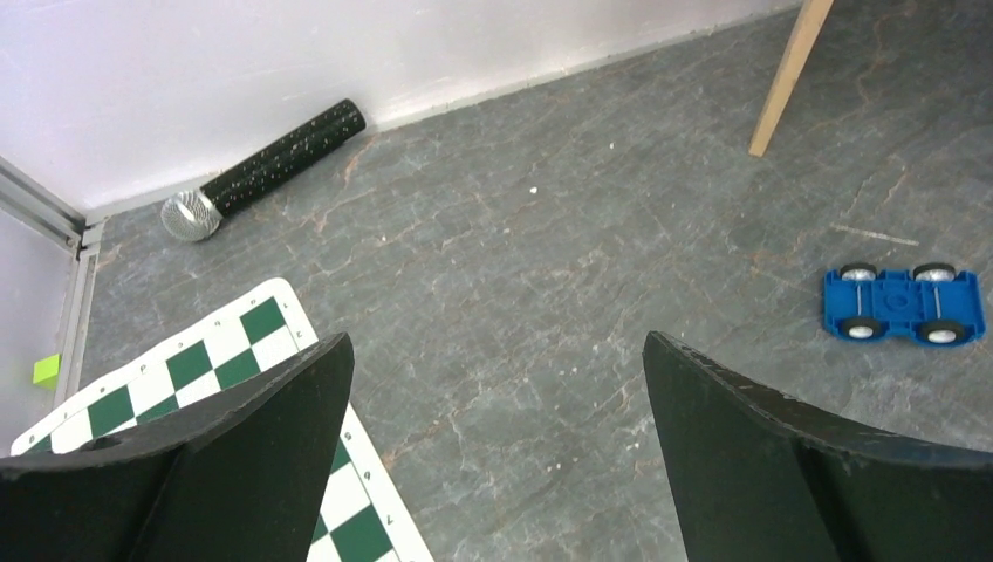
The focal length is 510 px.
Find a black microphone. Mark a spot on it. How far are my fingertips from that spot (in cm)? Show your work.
Where the fingertips would meet: pixel (497, 345), depth ≈ 14.9 cm
Black microphone: pixel (194, 210), depth ≈ 49.9 cm
Ahead = object depth - fingertip depth = 49.9 - 14.9 = 35.0 cm
Right of the fingertips ≈ -30.5 cm
Down from the fingertips ≈ -9.1 cm
Distance = √(ahead² + right² + down²) = √(35.0² + (-30.5)² + (-9.1)²) = 47.3 cm
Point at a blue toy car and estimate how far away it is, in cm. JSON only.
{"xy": [922, 303], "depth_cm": 37.4}
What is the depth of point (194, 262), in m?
0.520
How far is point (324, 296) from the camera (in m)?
0.480
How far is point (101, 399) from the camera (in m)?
0.452
